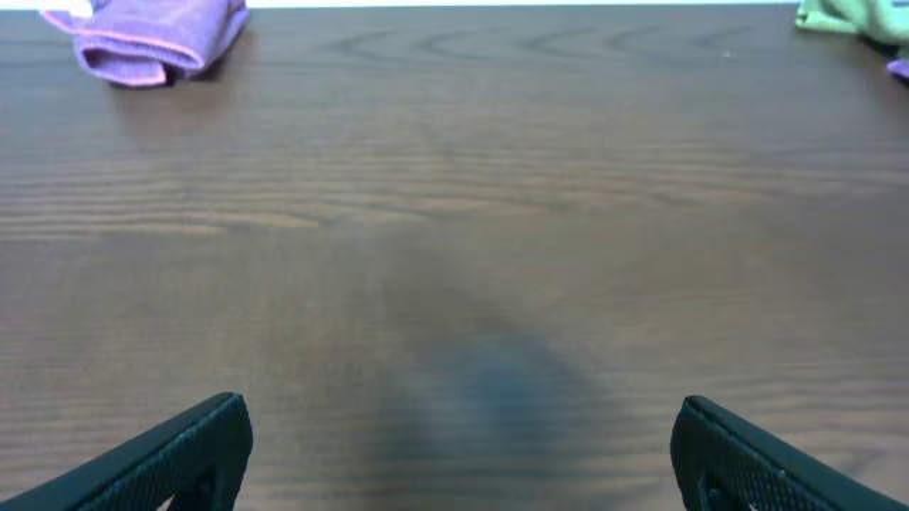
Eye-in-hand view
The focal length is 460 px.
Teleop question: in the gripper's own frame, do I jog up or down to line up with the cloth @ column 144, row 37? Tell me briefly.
Move up.
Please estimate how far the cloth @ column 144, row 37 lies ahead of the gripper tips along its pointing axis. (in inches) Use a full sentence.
Along the tool axis, the cloth @ column 144, row 37 sits beyond the tool tip by 13.8 in.
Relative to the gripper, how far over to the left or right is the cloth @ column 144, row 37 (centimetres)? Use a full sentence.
Relative to the jaws, the side-to-side position of the cloth @ column 144, row 37 is 26.1 cm left.
